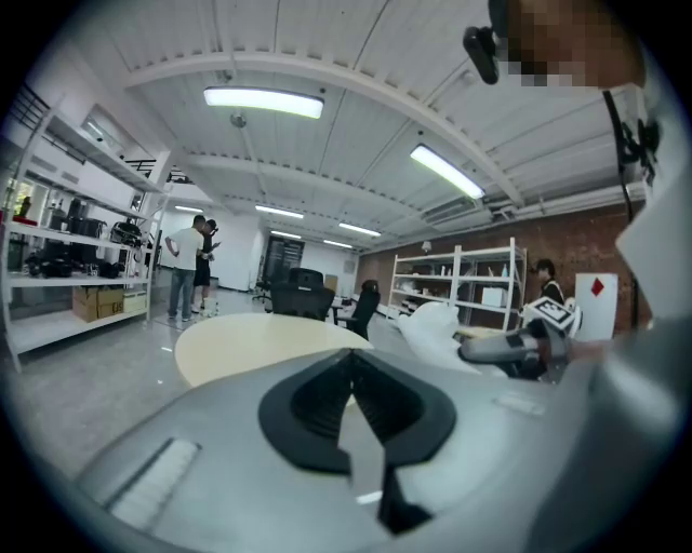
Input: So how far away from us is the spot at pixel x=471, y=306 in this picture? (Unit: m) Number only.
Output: 1.711
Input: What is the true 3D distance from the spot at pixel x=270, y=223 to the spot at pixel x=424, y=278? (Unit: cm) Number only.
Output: 380.7
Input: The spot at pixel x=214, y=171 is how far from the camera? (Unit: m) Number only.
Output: 1.984
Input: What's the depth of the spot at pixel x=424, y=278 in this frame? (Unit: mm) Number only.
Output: 2666
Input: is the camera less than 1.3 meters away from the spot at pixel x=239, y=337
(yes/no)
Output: yes
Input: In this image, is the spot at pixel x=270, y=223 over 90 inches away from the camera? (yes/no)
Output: yes
